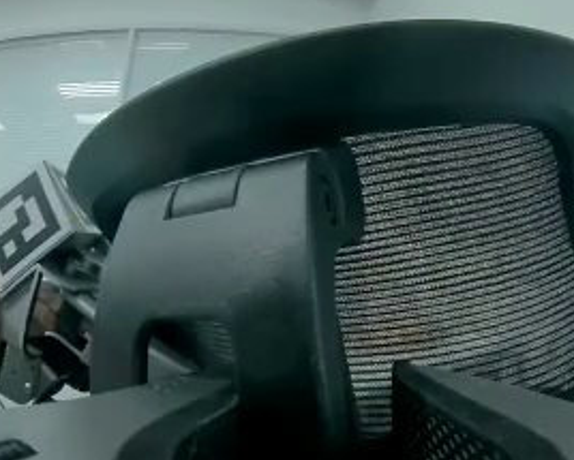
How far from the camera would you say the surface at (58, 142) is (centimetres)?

That's 139.6 centimetres.

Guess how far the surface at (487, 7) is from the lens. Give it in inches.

32.2 inches, roughly.

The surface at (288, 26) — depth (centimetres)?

I'd say 162.9 centimetres.

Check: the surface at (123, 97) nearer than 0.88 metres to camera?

No

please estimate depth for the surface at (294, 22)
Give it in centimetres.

Roughly 163.7 centimetres from the viewpoint.

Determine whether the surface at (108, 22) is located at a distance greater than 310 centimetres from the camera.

No

